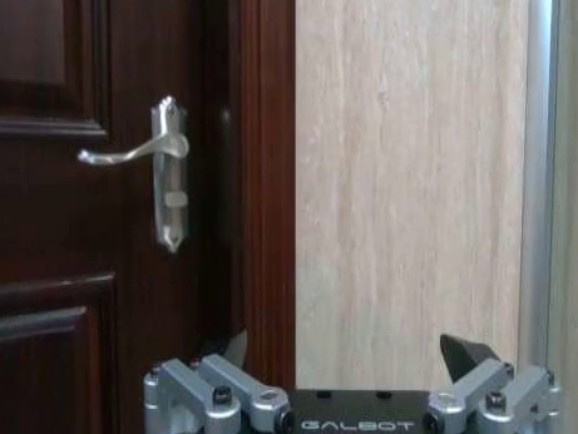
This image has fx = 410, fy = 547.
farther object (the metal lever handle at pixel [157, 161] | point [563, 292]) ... Point [563, 292].
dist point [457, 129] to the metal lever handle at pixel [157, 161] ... 44.8 cm.
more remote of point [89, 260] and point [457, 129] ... Point [457, 129].
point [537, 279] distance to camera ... 71.1 cm.
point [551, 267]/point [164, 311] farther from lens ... Point [551, 267].
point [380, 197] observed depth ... 56.8 cm.
